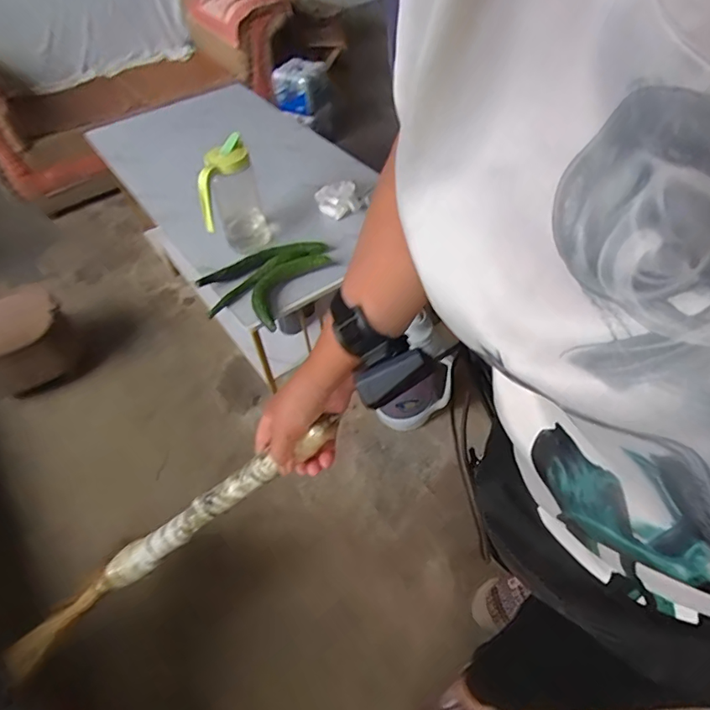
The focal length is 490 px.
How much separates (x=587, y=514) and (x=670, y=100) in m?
0.187

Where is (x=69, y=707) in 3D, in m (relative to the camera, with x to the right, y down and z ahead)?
(-0.524, 0.646, 0.890)

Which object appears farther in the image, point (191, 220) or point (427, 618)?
point (191, 220)

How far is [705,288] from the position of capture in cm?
15.2

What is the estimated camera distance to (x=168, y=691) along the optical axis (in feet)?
3.194

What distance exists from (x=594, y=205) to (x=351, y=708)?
1.181m

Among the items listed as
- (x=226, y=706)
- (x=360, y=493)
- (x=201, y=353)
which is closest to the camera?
(x=226, y=706)

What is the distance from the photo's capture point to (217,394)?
1.486m

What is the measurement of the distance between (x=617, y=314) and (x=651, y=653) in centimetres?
33.2

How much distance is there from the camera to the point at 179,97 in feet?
6.619

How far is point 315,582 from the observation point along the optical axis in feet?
3.789

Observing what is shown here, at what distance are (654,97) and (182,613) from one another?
1199 mm

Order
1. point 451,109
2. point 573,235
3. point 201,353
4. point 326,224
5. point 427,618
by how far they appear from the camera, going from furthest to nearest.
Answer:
point 201,353 → point 326,224 → point 427,618 → point 451,109 → point 573,235

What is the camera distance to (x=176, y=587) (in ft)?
3.489

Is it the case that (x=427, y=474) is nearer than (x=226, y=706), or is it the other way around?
(x=226, y=706)

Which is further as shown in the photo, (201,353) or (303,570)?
(201,353)

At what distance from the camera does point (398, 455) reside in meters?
1.321

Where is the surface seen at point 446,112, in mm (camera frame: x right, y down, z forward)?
(39, -102, 204)

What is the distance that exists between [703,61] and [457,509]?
1243 mm

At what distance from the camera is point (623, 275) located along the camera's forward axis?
0.161 metres

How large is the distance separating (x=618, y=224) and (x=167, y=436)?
1.470 m

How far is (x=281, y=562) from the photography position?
3.802 ft

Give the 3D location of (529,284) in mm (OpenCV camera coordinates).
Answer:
(70, -28, 195)
